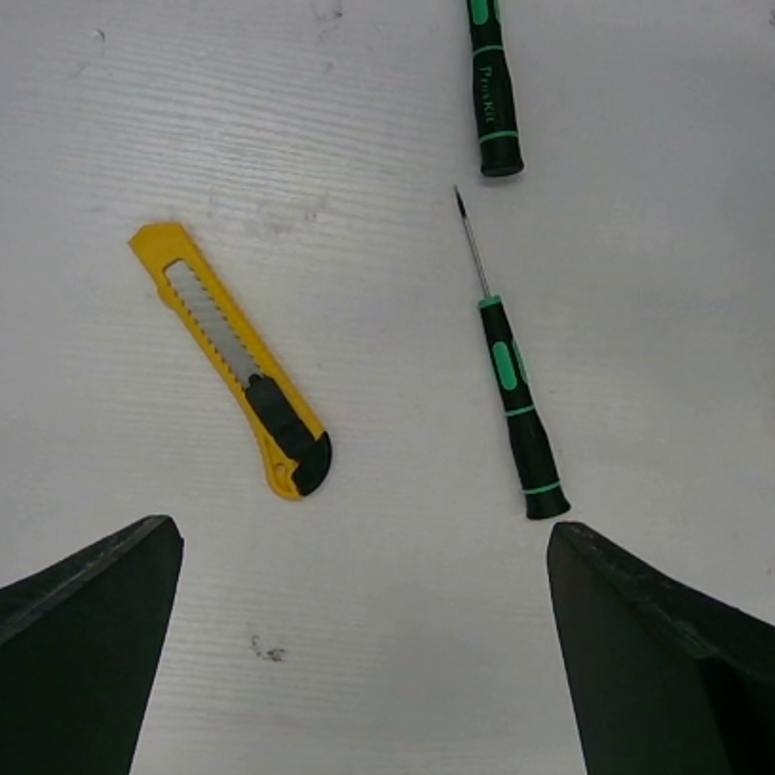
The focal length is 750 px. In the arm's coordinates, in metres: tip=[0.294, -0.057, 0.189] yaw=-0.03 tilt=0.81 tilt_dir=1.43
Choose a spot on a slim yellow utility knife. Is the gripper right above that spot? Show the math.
Slim yellow utility knife: pixel (293, 439)
Going straight down, the gripper lands at: (331, 457)
Offset right in the image: about -0.015 m
Offset up in the image: about 0.008 m
Image right, in the arm's axes = (cos(yaw), sin(yaw)) = (cos(-0.03), sin(-0.03)) = (1.000, -0.030)
Image up, in the arm's axes = (-sin(yaw), cos(yaw)) = (0.030, 1.000)
Move = offset right * image right + offset up * image up = -0.015 * (1.000, -0.030) + 0.008 * (0.030, 1.000) = (-0.015, 0.008) m
Target = tip + move = (0.294, -0.057) + (-0.015, 0.008) = (0.279, -0.049) m
Distance to move = sqrt((-0.015)^2 + 0.008^2) = 0.017 m
Lined up (within 0.02 m)? 0.017 < 0.02, so yes
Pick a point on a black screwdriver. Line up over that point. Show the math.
Black screwdriver: pixel (530, 439)
Going straight down, the gripper lands at: (331, 457)
Offset right in the image: about 0.085 m
Offset up in the image: about 0.008 m
Image right, in the arm's axes = (cos(yaw), sin(yaw)) = (cos(-0.03), sin(-0.03)) = (1.000, -0.030)
Image up, in the arm's axes = (-sin(yaw), cos(yaw)) = (0.030, 1.000)
Move = offset right * image right + offset up * image up = 0.085 * (1.000, -0.030) + 0.008 * (0.030, 1.000) = (0.085, 0.005) m
Target = tip + move = (0.294, -0.057) + (0.085, 0.005) = (0.379, -0.052) m
Distance to move = sqrt(0.085^2 + 0.005^2) = 0.085 m
Lined up before the move (within 0.02 m)? 0.085 >= 0.02, so no
